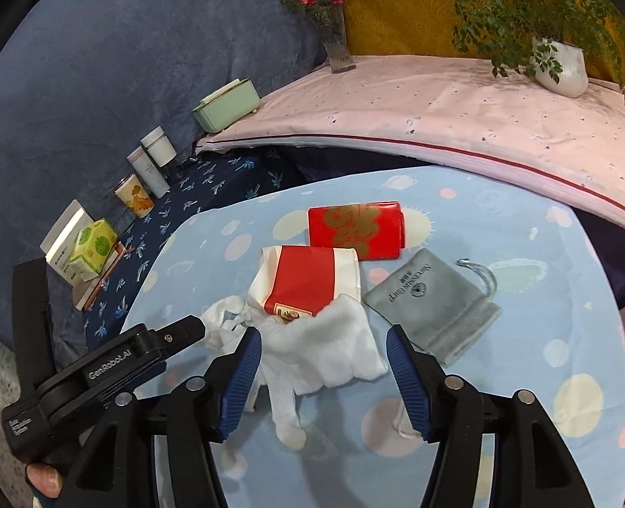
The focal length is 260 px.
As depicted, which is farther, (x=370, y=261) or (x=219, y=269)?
(x=219, y=269)

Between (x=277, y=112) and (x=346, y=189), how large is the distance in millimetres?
441

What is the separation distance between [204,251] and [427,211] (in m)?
0.320

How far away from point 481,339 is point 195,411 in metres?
0.192

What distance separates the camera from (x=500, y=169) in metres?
0.242

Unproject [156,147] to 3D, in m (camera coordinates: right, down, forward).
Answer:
(-0.500, -0.346, 0.679)

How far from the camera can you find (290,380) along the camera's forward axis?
0.553ft

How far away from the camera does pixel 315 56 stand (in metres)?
0.894

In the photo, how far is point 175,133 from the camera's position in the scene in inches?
28.75

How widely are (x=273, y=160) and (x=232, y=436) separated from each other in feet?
2.051

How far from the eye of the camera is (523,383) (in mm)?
123

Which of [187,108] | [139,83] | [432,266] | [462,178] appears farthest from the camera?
[187,108]

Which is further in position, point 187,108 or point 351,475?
point 187,108

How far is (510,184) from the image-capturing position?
0.243 m

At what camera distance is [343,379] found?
17.0 cm

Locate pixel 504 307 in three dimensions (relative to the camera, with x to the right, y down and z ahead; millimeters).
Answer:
(155, 41, 167)

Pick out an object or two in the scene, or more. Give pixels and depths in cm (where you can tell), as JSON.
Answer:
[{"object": "potted plant", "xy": [559, 64]}, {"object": "grey drawstring pouch", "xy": [432, 313], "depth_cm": 18.8}, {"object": "pink-covered raised table", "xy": [449, 106], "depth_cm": 34.6}, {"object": "flower vase", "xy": [337, 43], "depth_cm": 72.7}, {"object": "green box", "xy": [225, 104], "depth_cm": 64.7}, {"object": "red packet", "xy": [356, 231], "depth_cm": 24.5}]

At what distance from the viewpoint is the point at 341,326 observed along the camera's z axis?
162 millimetres
